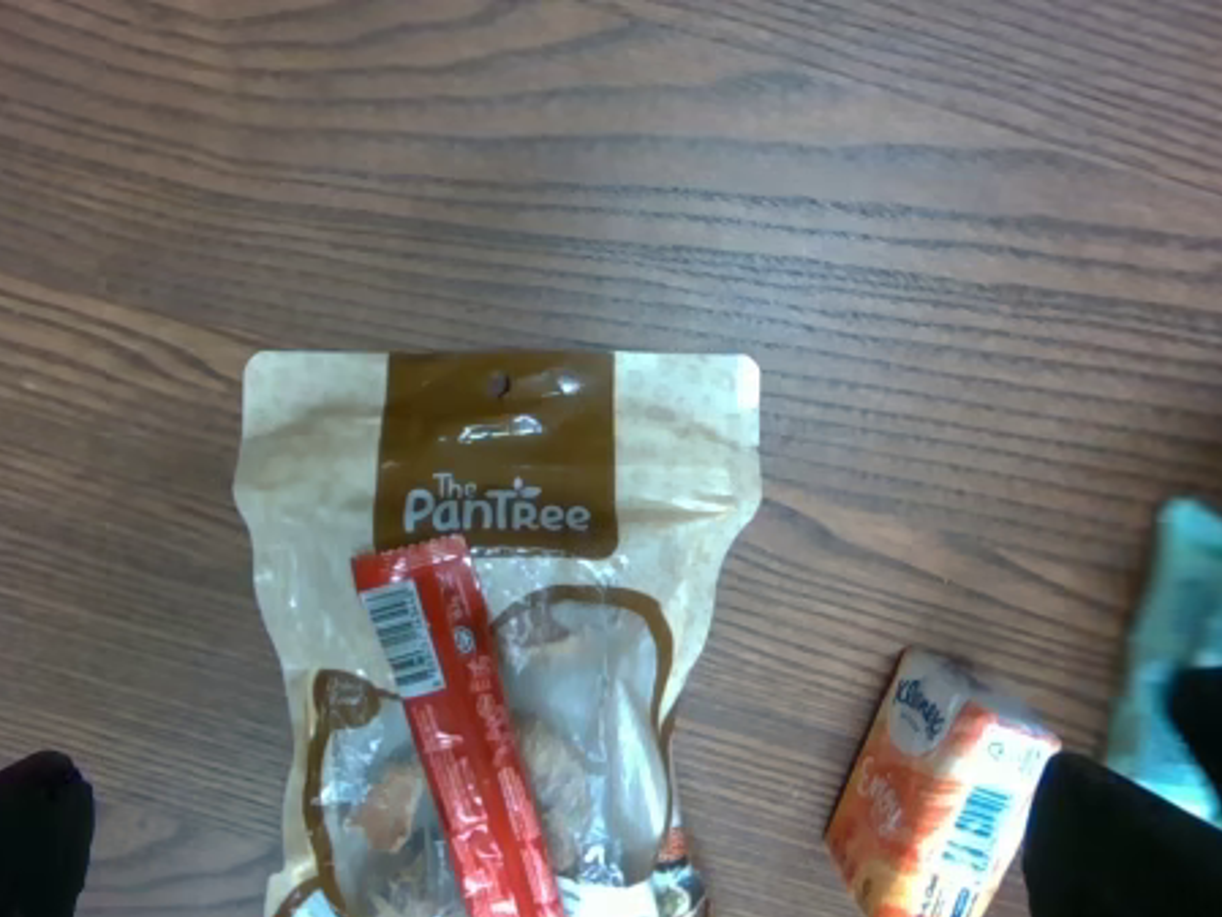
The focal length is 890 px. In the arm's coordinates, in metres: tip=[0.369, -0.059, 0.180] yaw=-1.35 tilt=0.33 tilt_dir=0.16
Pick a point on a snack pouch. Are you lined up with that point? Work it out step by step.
Snack pouch: at (575, 458)
Where the gripper would land: (530, 536)
Gap right in the picture ≈ 0.013 m
Gap up in the picture ≈ 0.022 m
Picture right, in the arm's axes = (cos(yaw), sin(yaw)) = (cos(-1.35), sin(-1.35)) = (0.219, -0.976)
Picture up, in the arm's axes = (-sin(yaw), cos(yaw)) = (0.976, 0.219)
Move = gap right × picture right + gap up × picture up = 0.013 × (0.219, -0.976) + 0.022 × (0.976, 0.219) = (0.024, -0.008) m
Target = tip + move = (0.369, -0.059) + (0.024, -0.008) = (0.393, -0.067) m
Length of the move = √(0.024² + (-0.008)²) = 0.025 m
Lined up (within 0.02 m)? 0.025 ≥ 0.02, so no
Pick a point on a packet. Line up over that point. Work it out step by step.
Packet: at (926, 831)
Where the gripper would land: (530, 536)
Gap right in the picture ≈ 0.111 m
Gap up in the picture ≈ -0.078 m
Picture right, in the arm's axes = (cos(yaw), sin(yaw)) = (cos(-1.35), sin(-1.35)) = (0.219, -0.976)
Picture up, in the arm's axes = (-sin(yaw), cos(yaw)) = (0.976, 0.219)
Move = gap right × picture right + gap up × picture up = 0.111 × (0.219, -0.976) + (-0.078) × (0.976, 0.219) = (-0.052, -0.125) m
Target = tip + move = (0.369, -0.059) + (-0.052, -0.125) = (0.317, -0.184) m
Length of the move = √((-0.052)² + (-0.125)²) = 0.135 m
Lined up already (within 0.02 m)? 0.135 ≥ 0.02, so no
